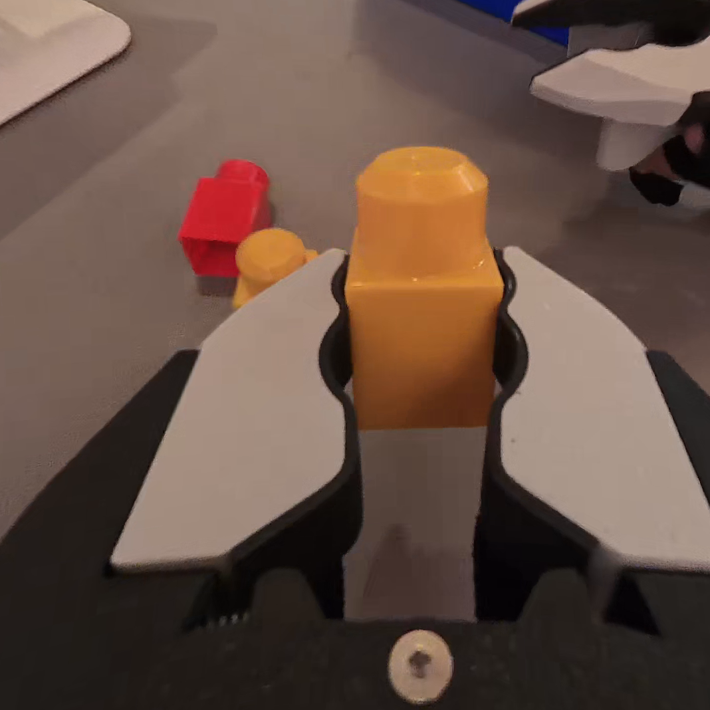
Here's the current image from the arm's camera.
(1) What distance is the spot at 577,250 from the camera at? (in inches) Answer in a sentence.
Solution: Along the camera's viewing axis, the spot at 577,250 is 11.1 in out.
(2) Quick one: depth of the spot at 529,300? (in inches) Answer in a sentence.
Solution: The depth of the spot at 529,300 is 4.0 in.
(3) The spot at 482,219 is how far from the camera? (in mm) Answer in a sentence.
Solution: In this image, the depth of the spot at 482,219 is roughly 103 mm.
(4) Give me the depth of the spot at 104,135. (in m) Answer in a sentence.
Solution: The spot at 104,135 has a depth from the camera of 0.325 m.
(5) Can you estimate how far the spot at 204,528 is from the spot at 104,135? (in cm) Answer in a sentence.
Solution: The 3D distance between the spot at 104,135 and the spot at 204,528 comes to 32.2 cm.
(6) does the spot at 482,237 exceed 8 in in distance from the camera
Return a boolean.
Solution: false
